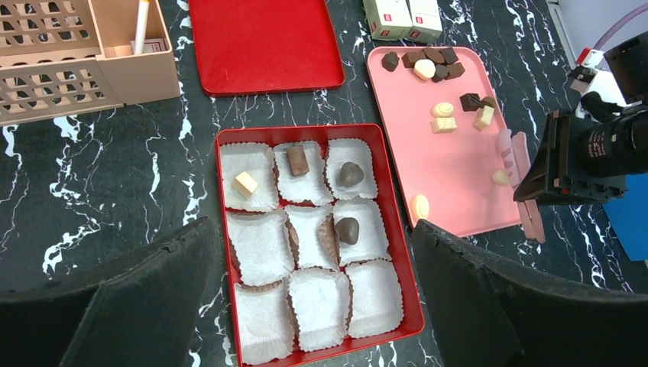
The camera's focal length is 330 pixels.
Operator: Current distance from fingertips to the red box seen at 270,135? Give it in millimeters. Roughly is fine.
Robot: roughly 259mm
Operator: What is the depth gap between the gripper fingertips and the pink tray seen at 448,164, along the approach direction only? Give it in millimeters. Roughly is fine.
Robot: 262mm in the pointing direction.
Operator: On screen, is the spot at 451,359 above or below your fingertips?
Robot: In the image, the spot at 451,359 is below the fingertips.
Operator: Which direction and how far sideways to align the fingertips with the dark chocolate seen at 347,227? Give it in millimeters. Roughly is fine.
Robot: Best guess: 38mm to the right.
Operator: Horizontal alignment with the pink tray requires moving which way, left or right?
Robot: I'd say right.
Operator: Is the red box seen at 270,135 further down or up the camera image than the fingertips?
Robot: In the camera image, the red box seen at 270,135 appears further up.
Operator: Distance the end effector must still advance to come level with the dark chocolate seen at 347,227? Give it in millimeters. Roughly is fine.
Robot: It's 136mm.
